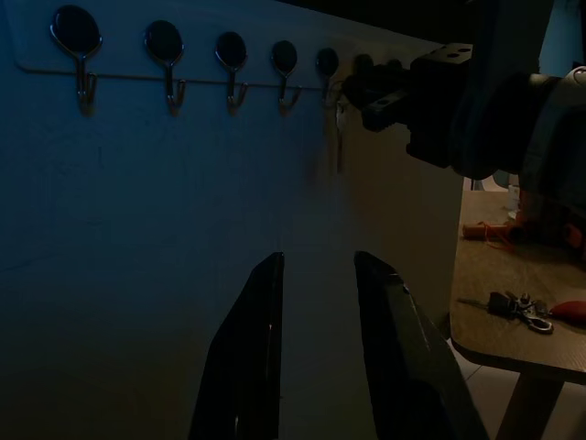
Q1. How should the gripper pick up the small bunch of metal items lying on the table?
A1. Grip gently from above, then lift slowly.

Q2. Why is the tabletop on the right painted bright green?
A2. It isn't green; the tabletop is a brown wood colour.

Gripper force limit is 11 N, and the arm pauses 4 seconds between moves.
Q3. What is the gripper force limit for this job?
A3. 11 N

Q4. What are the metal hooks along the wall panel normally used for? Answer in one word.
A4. Hanging

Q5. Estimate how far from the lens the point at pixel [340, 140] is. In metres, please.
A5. 0.319 meters

